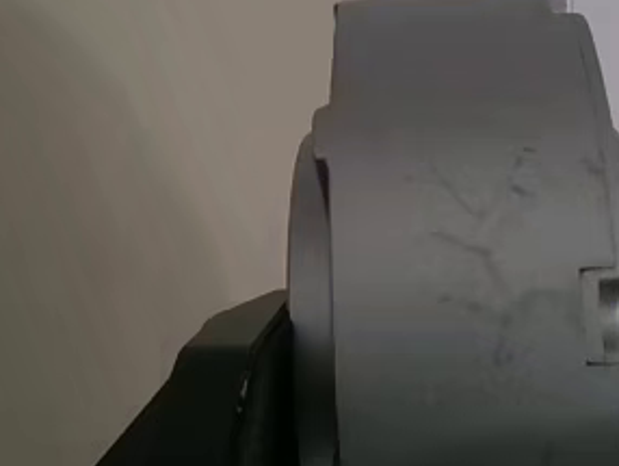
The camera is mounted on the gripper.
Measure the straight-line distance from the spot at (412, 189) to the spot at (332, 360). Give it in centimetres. 1.9
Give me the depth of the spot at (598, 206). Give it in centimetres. 8.2
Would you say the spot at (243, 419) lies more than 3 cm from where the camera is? Yes
